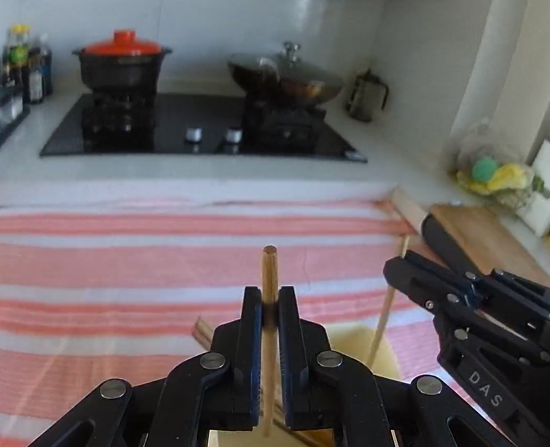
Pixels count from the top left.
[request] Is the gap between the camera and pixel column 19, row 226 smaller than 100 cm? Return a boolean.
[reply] true
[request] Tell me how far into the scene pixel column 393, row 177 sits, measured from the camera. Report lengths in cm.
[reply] 73.9 cm
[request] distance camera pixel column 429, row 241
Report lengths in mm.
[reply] 609 mm
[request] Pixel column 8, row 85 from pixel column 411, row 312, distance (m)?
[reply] 1.057 m
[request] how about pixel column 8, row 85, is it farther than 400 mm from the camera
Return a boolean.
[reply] true
